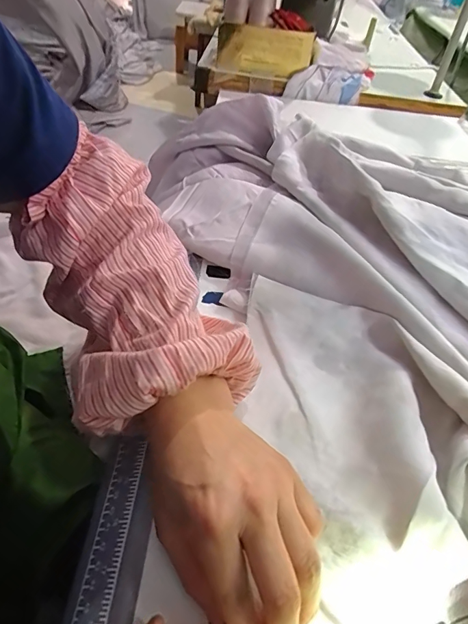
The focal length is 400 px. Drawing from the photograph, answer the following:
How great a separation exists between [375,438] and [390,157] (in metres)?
0.397

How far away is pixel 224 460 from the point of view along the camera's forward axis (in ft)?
0.709

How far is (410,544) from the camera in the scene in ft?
0.745

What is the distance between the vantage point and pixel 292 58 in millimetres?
782

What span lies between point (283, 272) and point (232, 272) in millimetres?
50

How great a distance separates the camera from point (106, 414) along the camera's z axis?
234mm

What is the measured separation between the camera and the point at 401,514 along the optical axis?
236 mm

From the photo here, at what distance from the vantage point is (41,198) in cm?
28.1

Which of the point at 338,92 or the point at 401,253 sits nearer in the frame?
the point at 401,253

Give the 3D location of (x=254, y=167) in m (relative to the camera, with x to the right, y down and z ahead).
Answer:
(0.025, -0.181, 0.503)

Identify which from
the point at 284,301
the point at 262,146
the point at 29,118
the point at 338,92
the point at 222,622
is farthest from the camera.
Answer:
the point at 338,92

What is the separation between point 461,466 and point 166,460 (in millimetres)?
178

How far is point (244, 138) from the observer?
1.734 feet

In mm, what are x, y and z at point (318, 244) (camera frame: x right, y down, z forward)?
(80, -64, 380)

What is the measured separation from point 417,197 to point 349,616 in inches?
15.33

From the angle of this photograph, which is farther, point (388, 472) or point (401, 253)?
point (401, 253)

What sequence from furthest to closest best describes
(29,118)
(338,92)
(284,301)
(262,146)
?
1. (338,92)
2. (262,146)
3. (284,301)
4. (29,118)

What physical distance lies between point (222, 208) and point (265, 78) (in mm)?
504

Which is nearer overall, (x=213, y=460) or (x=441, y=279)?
(x=213, y=460)

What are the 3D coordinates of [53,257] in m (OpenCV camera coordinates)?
(-0.131, -0.039, 0.291)

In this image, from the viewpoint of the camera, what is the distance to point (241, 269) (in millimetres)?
384

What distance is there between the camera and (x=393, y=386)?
0.999 feet

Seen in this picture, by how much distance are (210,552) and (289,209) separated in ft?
1.061
